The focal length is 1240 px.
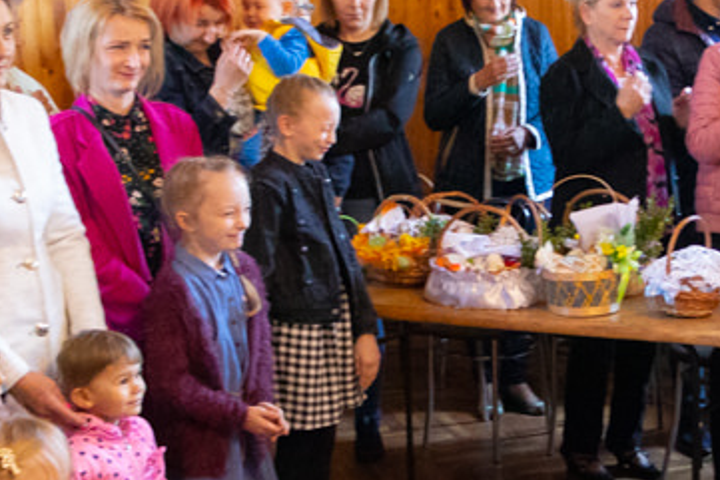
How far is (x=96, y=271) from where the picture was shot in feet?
9.90

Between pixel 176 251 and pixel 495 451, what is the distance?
6.14 ft

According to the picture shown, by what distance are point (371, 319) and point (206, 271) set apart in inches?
23.4

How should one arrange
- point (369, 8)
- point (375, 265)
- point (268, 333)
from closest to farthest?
point (268, 333)
point (375, 265)
point (369, 8)

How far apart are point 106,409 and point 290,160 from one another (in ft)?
2.91

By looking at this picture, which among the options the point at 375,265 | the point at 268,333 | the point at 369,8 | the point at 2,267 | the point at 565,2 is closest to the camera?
the point at 2,267

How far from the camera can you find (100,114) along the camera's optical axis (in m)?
3.13

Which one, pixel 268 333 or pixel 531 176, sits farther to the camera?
pixel 531 176

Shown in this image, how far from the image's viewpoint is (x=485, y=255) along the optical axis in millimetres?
3443

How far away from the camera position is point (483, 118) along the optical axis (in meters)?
4.49

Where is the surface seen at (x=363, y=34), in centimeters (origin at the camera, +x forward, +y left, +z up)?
(446, -2, 73)

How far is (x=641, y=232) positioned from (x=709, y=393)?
1.83ft

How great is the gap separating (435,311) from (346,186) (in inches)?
44.7

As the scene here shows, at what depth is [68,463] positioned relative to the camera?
1.91 meters

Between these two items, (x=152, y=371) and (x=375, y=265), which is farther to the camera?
(x=375, y=265)

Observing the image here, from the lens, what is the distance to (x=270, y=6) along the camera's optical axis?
4.42 m

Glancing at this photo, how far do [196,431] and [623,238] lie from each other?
124cm

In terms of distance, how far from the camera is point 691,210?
449 cm

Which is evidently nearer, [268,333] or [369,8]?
[268,333]

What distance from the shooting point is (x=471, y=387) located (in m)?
5.48

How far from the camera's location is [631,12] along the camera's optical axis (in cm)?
398

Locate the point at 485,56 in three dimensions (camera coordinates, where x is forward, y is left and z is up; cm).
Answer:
(447, -45, 66)

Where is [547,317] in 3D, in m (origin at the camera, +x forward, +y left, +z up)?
(3.26, -0.50, -0.21)
